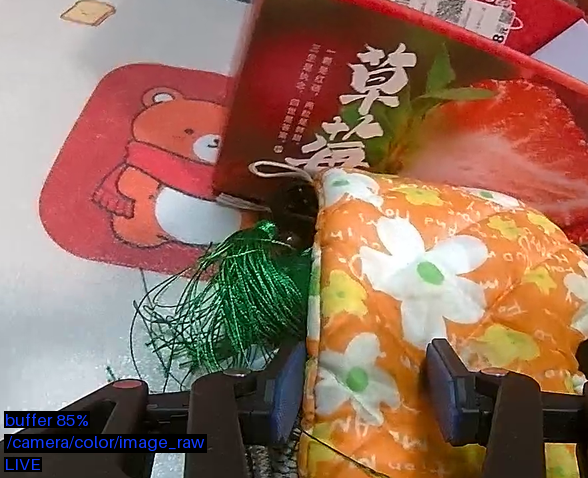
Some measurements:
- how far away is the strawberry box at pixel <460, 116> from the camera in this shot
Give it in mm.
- Roughly 234 millimetres.
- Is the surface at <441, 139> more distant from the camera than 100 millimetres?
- Yes.
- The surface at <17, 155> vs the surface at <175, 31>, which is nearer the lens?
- Should be the surface at <17, 155>.
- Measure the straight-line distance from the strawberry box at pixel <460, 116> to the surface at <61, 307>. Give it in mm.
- Estimated: 211 millimetres.
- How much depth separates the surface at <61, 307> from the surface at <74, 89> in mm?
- by 95 millimetres
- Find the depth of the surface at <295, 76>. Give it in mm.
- 220 millimetres from the camera.
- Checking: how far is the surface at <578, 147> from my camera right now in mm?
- About 246 millimetres from the camera.
